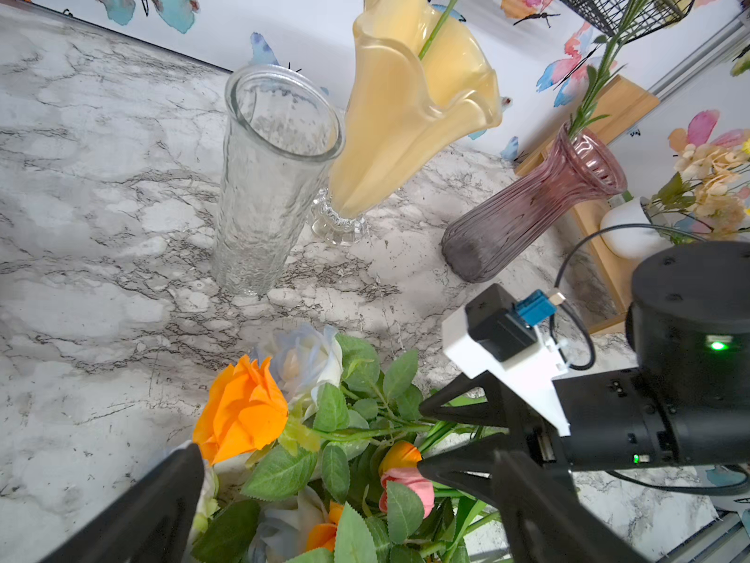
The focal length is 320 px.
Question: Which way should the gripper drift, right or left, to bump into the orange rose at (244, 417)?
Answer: left

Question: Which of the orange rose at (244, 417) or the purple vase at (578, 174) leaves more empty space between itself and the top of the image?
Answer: the orange rose

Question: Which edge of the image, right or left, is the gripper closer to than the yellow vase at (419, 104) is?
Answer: left

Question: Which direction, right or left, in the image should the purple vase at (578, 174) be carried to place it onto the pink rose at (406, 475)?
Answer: left

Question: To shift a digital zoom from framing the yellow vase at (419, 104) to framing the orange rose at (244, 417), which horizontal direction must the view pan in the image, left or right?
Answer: left

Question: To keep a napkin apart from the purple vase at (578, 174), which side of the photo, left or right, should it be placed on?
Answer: left

